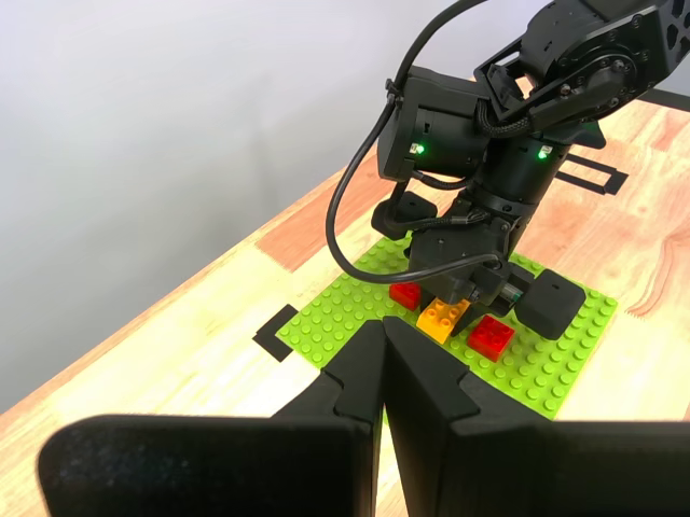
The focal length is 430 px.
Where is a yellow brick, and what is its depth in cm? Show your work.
Position in the image: (437, 322)
Edges: (429, 306), (456, 324)
Size in the image = sqrt((456 - 429)**2 + (324 - 306)**2) = 32 px
True size ~ 3.0 cm
Depth = focal length * true size / size in the image = 430 * 3.0 / 32 = 40.3 cm
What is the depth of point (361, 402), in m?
0.062
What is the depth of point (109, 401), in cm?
41.2
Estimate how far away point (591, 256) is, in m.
0.487
